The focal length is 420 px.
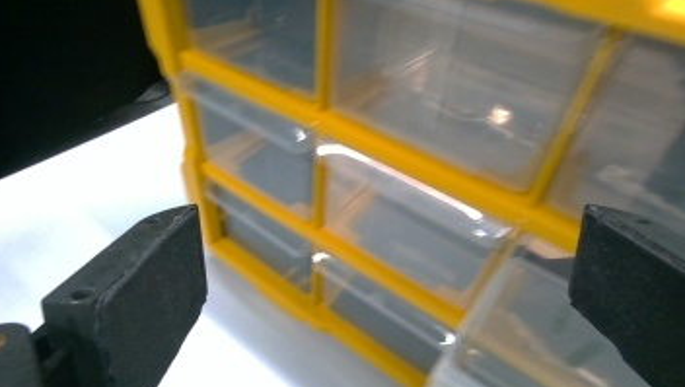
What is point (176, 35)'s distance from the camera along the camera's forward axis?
275mm

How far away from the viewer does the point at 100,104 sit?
687mm

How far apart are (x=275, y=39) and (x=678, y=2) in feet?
0.59

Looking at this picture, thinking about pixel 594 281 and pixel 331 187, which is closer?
pixel 594 281

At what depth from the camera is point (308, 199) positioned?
28.4 cm

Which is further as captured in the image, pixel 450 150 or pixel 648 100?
pixel 450 150

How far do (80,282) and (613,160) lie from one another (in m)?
0.17

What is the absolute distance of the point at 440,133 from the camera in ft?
0.65

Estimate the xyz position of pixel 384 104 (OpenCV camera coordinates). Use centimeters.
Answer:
(2.1, -4.4, 21.0)

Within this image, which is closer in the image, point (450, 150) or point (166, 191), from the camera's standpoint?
point (450, 150)

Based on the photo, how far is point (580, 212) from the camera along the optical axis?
0.573 ft

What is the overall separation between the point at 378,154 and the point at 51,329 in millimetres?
173

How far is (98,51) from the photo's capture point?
2.142 feet

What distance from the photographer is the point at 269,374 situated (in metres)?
0.34

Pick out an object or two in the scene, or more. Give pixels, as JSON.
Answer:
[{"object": "protruding drawer", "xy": [561, 372]}]

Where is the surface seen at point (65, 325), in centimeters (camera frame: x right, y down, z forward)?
(-4.0, 1.9, 6.1)

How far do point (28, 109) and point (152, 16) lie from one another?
1.530 feet

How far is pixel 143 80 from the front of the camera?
73.5cm
